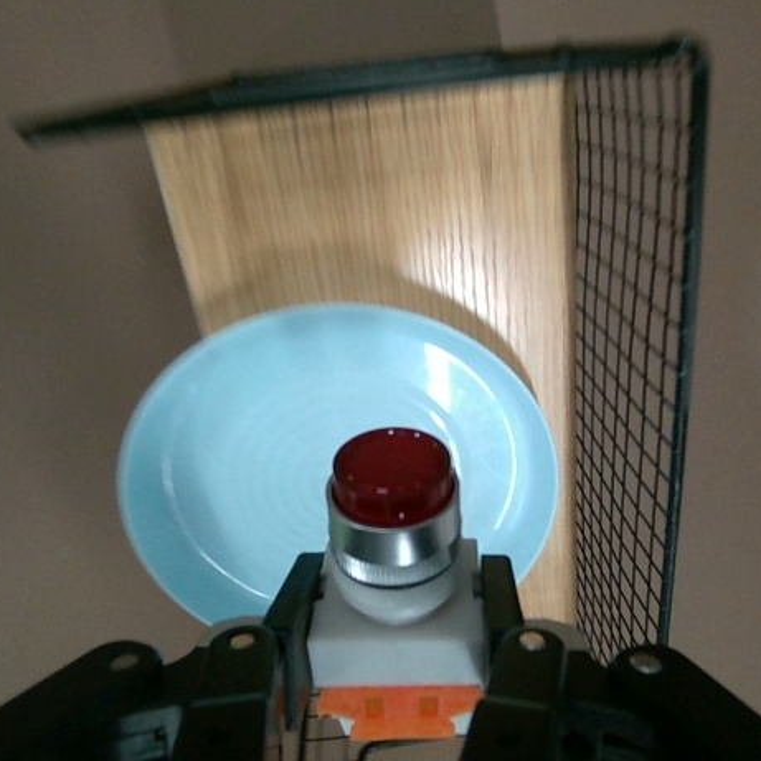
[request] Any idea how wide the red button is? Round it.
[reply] I'd estimate 0.02 m.
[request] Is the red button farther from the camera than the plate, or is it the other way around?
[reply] The plate is the more distant one.
